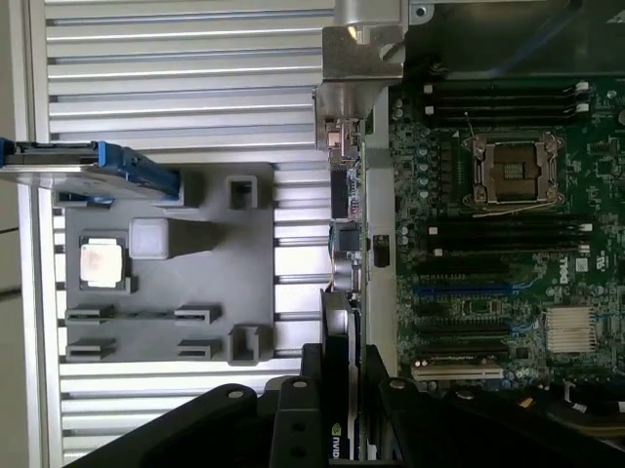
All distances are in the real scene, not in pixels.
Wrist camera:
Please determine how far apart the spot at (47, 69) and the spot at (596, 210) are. 0.582 meters
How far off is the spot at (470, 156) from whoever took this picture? 0.378 meters
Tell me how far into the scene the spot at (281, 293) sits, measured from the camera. 0.404 meters
